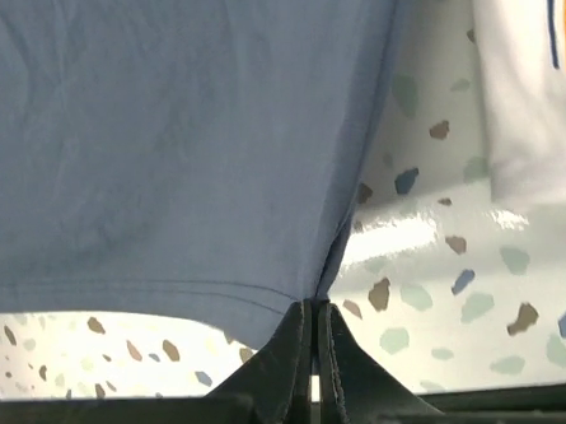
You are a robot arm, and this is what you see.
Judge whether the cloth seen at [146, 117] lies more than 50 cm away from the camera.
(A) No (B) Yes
(A) No

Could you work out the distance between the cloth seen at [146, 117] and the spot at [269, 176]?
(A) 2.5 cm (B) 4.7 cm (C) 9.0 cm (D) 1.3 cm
(C) 9.0 cm

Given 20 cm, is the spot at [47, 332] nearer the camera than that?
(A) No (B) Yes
(A) No

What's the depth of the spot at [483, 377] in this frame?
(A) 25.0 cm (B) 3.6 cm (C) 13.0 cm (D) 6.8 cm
(A) 25.0 cm

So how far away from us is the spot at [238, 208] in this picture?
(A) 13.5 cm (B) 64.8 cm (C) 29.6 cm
(C) 29.6 cm

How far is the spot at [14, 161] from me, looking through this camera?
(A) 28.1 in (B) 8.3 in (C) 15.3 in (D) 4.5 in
(C) 15.3 in

